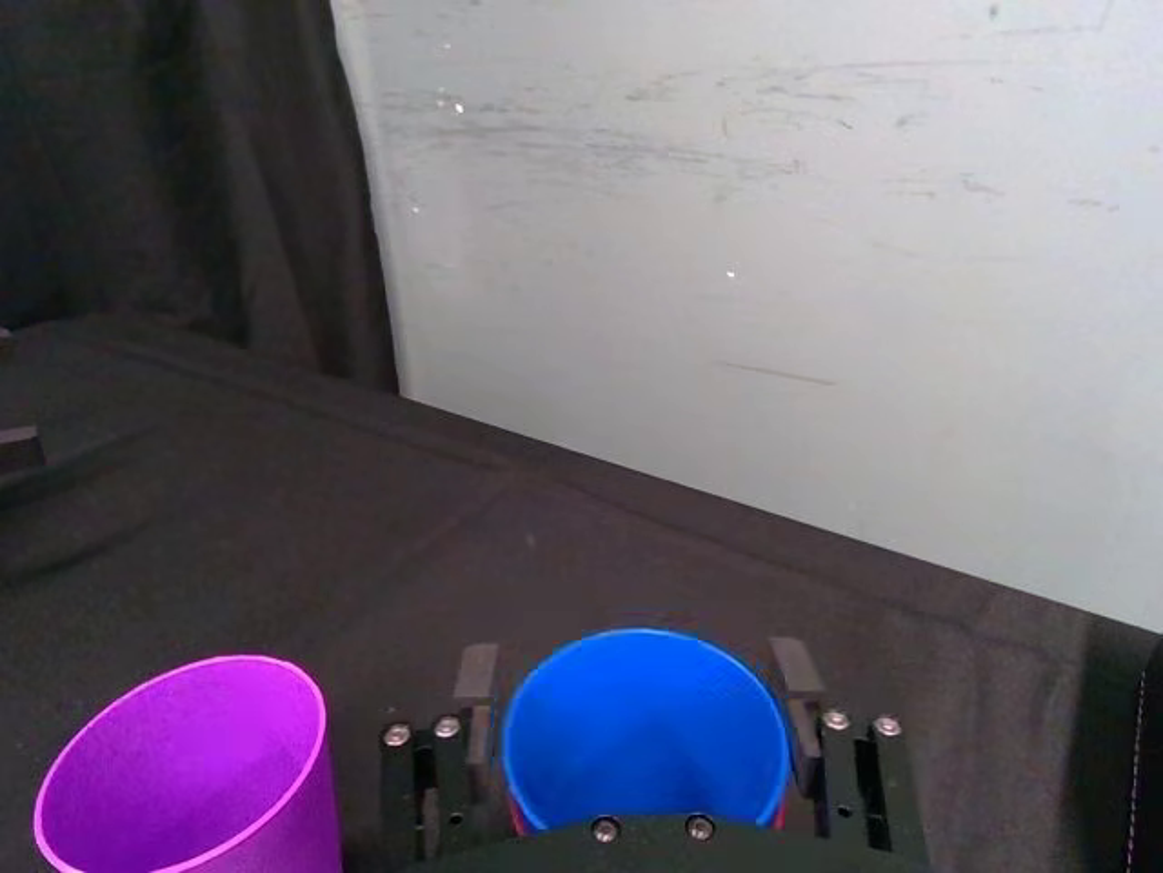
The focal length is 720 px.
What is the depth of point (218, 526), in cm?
40.3
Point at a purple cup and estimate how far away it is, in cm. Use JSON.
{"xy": [200, 773], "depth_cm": 20.6}
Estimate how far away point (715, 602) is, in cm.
33.9
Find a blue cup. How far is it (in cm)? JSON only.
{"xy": [636, 722], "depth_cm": 18.8}
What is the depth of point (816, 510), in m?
0.723
